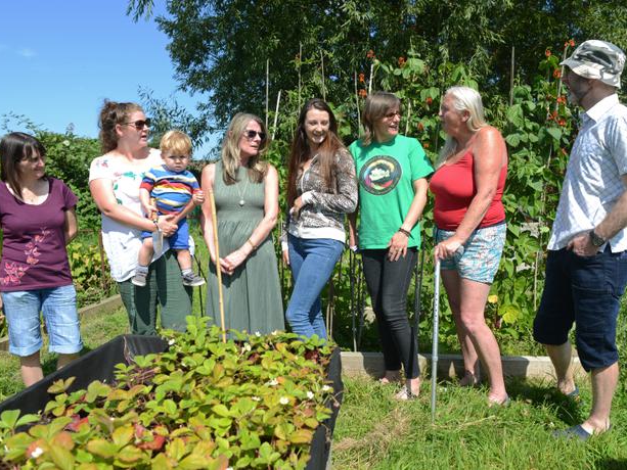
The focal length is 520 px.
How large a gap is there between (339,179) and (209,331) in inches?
48.9

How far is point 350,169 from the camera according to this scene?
2.96 m

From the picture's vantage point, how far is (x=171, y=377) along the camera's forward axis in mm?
1643

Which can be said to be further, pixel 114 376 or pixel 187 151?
pixel 187 151

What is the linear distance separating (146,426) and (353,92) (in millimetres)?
11483

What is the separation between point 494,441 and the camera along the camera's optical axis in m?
2.52

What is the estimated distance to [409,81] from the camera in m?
3.74

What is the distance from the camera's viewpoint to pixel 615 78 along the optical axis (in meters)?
2.23

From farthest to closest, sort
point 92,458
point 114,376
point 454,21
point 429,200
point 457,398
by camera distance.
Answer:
point 454,21, point 429,200, point 457,398, point 114,376, point 92,458

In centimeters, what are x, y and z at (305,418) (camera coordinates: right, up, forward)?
(-2, -49, 141)

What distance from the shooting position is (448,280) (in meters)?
2.99

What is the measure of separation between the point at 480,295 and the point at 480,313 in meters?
0.09

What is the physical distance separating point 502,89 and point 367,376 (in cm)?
1407

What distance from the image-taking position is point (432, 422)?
106 inches

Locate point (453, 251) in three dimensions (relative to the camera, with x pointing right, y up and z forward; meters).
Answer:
(0.72, -0.09, 2.67)

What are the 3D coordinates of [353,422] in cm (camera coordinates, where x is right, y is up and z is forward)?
(22, -103, 286)

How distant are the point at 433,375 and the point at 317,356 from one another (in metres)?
0.93

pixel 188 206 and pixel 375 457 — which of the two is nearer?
pixel 375 457

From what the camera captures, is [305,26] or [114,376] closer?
[114,376]

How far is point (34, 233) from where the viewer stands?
9.44 feet

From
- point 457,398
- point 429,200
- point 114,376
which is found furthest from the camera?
point 429,200

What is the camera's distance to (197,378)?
172 cm

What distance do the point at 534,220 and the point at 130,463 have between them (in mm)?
3260
